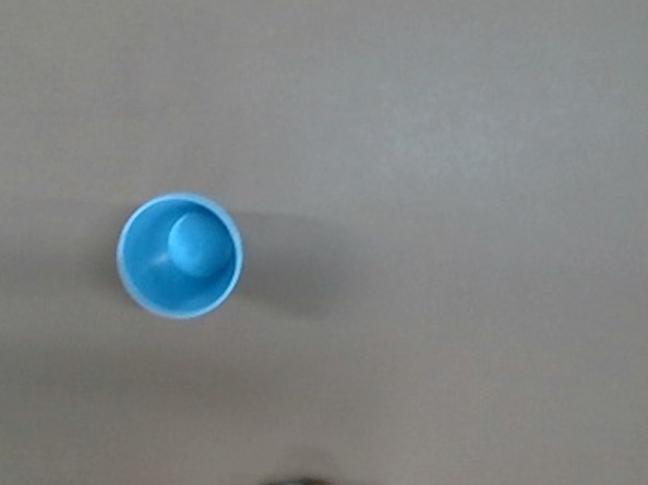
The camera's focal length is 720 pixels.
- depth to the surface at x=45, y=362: 58.4 cm
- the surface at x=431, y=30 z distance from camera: 56.8 cm
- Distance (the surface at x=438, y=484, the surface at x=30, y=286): 38.1 cm
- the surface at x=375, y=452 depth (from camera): 59.7 cm
